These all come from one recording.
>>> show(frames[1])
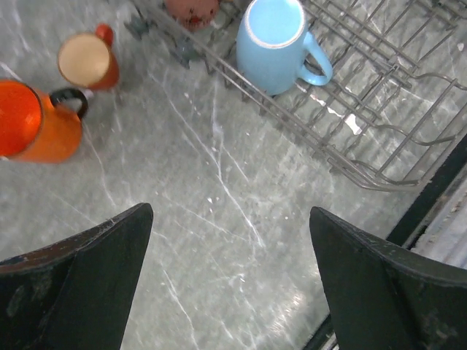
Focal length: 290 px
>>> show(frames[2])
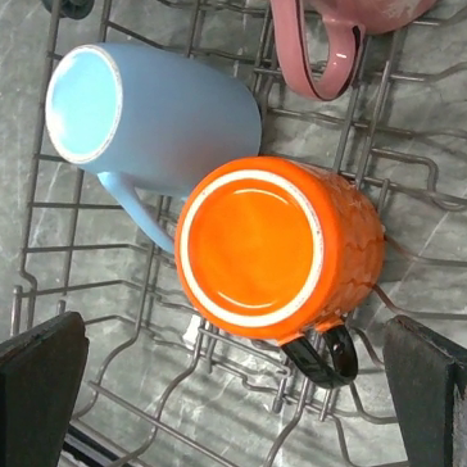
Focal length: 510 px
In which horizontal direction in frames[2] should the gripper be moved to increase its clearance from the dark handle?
left
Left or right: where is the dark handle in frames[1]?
left
